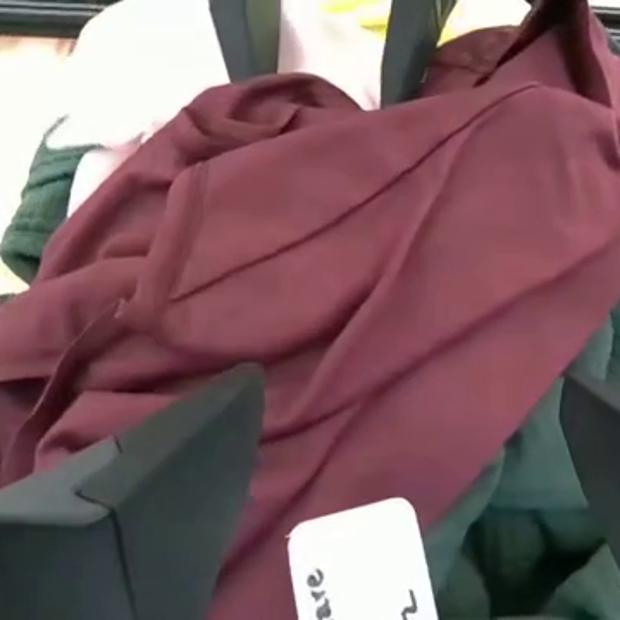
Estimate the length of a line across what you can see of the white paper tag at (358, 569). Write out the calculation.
Real size: about 3.0 cm
Edges: (293, 581), (424, 557)
Size in pixels = sqrt((424 - 293)^2 + (581 - 557)^2) = 133 px
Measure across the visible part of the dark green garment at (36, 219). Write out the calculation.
Real size: about 4.8 cm
Edges: (15, 273), (65, 148)
Size in pixels = sqrt((65 - 15)^2 + (273 - 148)^2) = 135 px
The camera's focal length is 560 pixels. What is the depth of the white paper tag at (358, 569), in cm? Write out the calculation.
Depth = focal length * real size / size in pixels = 560 * 3.0 / 133 = 12.6 cm
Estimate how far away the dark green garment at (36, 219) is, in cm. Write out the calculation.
Depth = focal length * real size / size in pixels = 560 * 4.8 / 135 = 19.9 cm
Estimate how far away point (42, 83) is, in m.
0.440
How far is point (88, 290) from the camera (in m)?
0.156
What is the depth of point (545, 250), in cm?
15.9
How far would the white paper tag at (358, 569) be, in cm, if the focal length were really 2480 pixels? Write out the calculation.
Depth = focal length * real size / size in pixels = 2480 * 3.0 / 133 = 55.9 cm
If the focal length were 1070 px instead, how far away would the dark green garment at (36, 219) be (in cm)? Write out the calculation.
Depth = focal length * real size / size in pixels = 1070 * 4.8 / 135 = 38.0 cm
